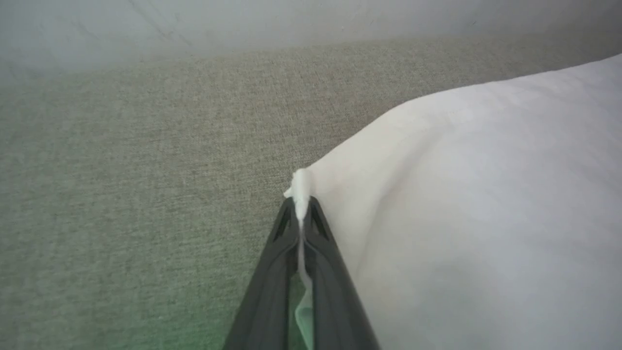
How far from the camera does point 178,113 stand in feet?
0.46

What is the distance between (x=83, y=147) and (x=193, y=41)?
0.18m

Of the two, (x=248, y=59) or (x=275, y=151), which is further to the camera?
(x=248, y=59)

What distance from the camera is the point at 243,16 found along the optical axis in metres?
0.24

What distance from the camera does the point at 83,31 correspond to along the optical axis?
0.746 feet

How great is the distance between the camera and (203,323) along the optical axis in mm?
90

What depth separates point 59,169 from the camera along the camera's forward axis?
4.74 inches

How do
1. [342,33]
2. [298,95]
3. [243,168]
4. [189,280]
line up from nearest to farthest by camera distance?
[189,280], [243,168], [298,95], [342,33]

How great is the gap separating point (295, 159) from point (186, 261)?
0.07m

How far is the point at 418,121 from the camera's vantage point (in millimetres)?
137

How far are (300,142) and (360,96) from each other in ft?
0.17

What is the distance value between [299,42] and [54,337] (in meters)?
0.29

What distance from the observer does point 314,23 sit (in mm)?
249

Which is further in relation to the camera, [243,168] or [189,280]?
[243,168]

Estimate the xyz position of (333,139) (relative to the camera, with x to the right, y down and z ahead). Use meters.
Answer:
(0.014, -0.017, 0.133)

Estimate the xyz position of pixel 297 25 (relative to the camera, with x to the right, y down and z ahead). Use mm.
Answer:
(-10, -151, 250)

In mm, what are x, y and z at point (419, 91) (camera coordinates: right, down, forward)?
(73, -51, 156)

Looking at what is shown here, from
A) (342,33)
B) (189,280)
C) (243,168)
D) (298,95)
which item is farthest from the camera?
(342,33)

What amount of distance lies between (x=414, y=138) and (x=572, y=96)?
0.13m

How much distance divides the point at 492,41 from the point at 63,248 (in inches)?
12.32

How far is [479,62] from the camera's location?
0.579 ft

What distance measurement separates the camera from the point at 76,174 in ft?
0.39
